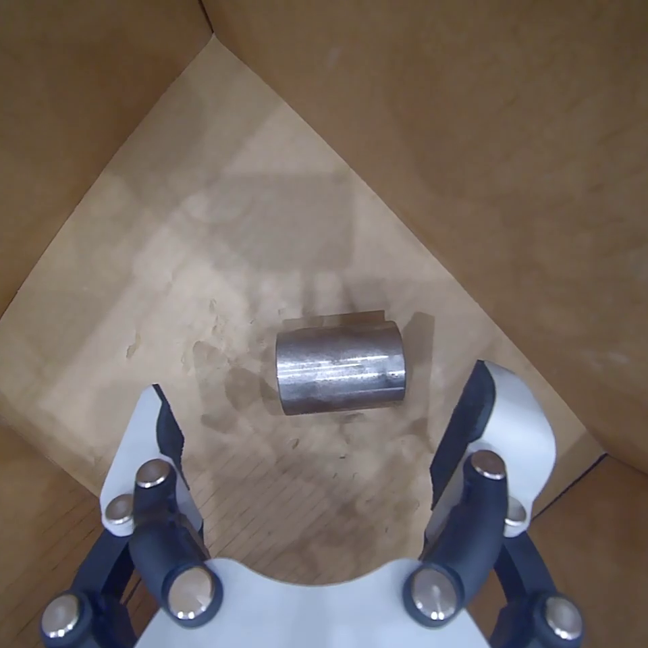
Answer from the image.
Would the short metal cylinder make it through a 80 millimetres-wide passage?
Yes
